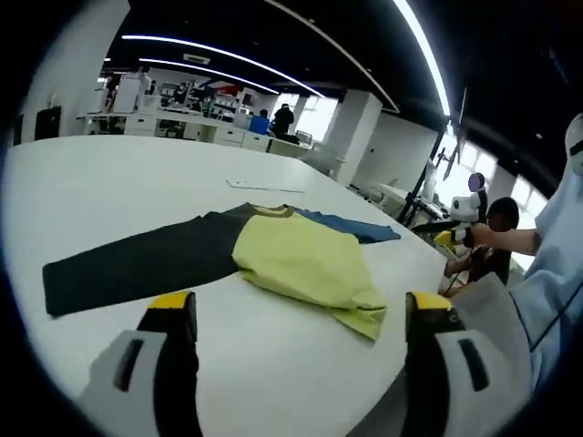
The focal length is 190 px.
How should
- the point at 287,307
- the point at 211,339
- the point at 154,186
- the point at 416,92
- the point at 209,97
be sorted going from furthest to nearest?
the point at 209,97 → the point at 416,92 → the point at 154,186 → the point at 287,307 → the point at 211,339

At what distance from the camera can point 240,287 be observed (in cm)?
23.7

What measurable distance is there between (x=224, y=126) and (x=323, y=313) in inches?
97.48

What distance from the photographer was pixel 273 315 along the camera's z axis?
0.215m

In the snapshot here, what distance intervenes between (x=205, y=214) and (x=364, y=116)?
456.6 centimetres

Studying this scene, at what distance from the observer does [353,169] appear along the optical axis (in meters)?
4.624

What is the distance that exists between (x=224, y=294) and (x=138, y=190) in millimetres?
322

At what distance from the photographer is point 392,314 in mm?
278

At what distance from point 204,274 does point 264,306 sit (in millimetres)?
91

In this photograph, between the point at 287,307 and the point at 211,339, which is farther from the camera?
the point at 287,307

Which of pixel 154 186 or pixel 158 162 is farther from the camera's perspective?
pixel 158 162

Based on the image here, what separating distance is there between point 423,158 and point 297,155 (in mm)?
3281

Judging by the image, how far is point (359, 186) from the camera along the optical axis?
16.783 feet

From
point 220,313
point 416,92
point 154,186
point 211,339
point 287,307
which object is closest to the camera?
point 211,339

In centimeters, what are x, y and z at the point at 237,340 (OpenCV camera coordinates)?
(-6.7, 13.5, 16.6)

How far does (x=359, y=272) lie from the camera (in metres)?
0.351

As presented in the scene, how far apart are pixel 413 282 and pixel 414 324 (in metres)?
0.411

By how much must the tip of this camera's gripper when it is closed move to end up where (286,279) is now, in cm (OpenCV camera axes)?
(-1.5, 4.0, 12.9)

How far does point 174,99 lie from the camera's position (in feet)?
11.683

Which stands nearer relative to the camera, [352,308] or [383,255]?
[352,308]

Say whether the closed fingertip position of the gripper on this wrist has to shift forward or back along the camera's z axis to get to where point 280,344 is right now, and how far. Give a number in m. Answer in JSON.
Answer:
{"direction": "forward", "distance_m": 0.055}

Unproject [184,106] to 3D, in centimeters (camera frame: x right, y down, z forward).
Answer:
(-308.4, -288.0, 387.6)

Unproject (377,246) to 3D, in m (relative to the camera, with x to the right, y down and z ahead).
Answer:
(0.228, 0.093, 0.523)

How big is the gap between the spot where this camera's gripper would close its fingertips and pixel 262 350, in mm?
111

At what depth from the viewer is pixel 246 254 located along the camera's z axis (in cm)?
28.4

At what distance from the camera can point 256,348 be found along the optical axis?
6.53 inches

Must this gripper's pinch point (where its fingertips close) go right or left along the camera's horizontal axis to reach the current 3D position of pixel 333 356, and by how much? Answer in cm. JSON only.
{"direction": "right", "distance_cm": 4.4}
